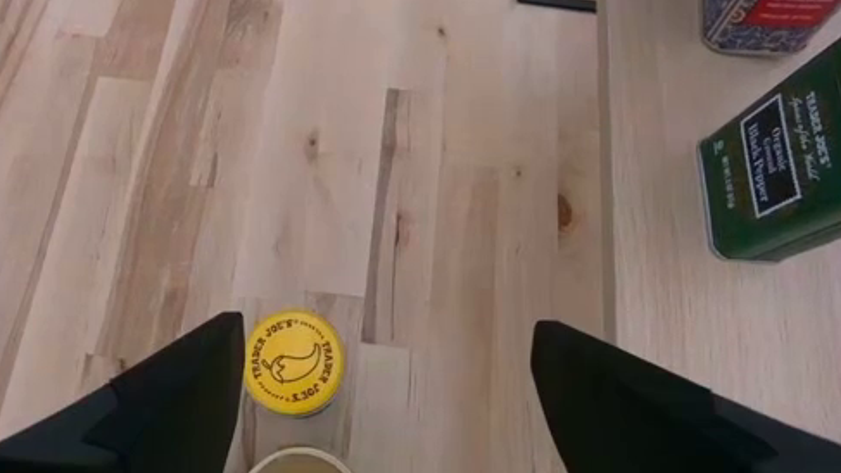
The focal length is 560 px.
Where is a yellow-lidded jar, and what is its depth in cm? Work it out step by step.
Location: (294, 365)
Edges: (294, 309), (294, 415)
Apparent size = 415 − 309 = 106 px
True size ≈ 4.8 cm
Distance = focal length × true size ÷ apparent size = 560 × 4.8 ÷ 106 = 25.4 cm
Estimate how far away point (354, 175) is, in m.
0.409
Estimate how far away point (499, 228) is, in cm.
39.9
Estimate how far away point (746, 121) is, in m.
0.226
